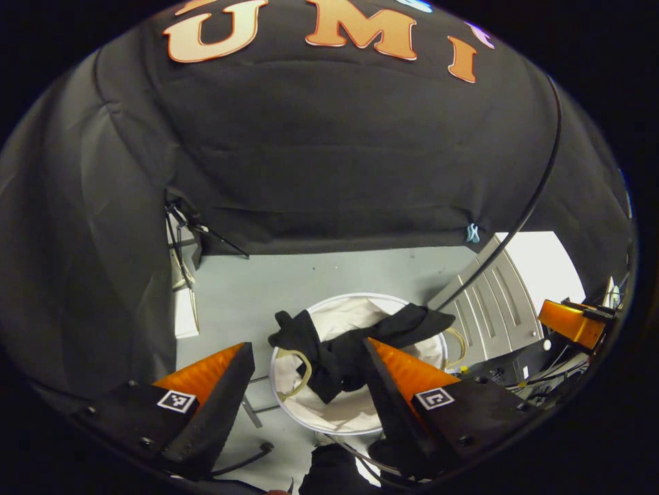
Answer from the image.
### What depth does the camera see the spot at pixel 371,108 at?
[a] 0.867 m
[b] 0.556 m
[b]

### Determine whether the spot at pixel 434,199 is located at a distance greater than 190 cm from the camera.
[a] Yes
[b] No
[b]

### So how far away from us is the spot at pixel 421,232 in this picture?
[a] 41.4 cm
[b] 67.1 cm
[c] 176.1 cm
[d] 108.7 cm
[d]

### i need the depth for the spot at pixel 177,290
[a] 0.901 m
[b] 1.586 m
[a]

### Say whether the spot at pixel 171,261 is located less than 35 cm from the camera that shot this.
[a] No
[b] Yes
[a]

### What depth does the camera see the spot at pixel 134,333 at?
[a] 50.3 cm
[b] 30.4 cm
[a]

